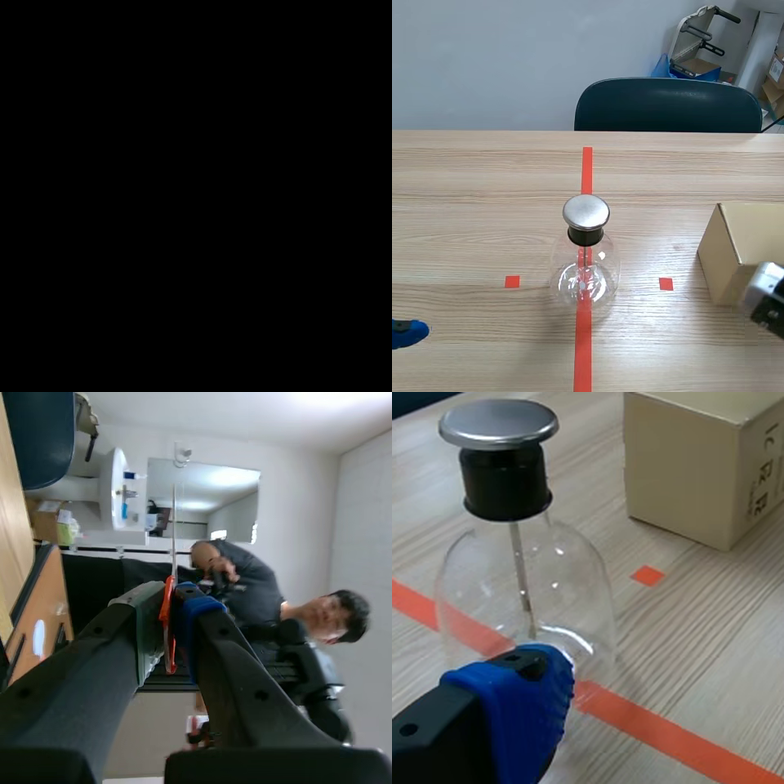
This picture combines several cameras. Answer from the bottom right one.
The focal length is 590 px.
Of the flask at (521, 583) and the box at (719, 447), which sits deeper in the scene? Answer: The box
Of the surface at (574, 551) and the surface at (781, 621), which sits deeper in the scene? Answer: The surface at (781, 621)
Of the surface at (682, 496) and the surface at (765, 750), which sits deeper in the scene? Answer: The surface at (682, 496)
Of the surface at (510, 493) and the surface at (633, 523), which sits deeper in the scene? Answer: The surface at (633, 523)
Find the distance between the surface at (468, 506) and the camera. Measure in centimeters. Answer: 28.4cm
Estimate, in the real 3D scene, the distance from the box at (719, 447) to the flask at (521, 583). Measure in centimeters. Answer: 18.7cm
